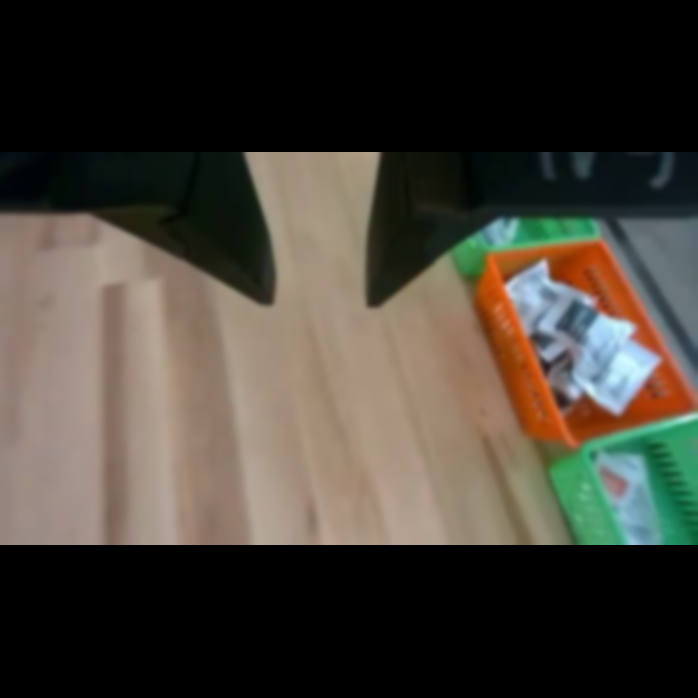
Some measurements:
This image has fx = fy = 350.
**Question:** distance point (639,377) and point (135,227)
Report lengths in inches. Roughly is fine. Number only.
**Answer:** 12

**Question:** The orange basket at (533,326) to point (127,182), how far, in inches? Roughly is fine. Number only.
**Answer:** 11

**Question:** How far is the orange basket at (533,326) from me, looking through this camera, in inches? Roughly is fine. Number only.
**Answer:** 11

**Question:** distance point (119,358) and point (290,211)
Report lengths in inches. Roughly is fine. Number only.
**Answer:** 7

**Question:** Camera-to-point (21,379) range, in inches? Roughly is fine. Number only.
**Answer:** 9

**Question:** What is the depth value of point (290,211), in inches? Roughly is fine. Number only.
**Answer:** 13

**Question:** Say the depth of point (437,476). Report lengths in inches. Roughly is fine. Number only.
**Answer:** 10

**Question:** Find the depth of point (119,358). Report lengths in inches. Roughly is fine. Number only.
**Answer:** 10

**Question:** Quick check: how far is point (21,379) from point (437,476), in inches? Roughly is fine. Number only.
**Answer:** 12

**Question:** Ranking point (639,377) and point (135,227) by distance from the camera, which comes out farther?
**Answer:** point (639,377)

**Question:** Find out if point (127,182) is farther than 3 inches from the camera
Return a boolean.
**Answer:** False

